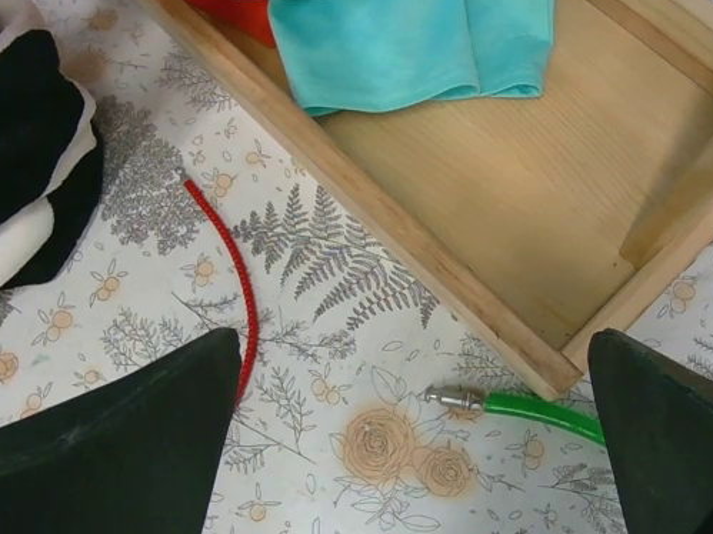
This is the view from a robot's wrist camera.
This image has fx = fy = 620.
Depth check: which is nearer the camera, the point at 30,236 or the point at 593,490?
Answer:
the point at 593,490
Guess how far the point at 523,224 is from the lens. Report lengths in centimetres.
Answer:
about 37.3 cm
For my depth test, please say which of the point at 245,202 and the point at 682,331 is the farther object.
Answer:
the point at 245,202
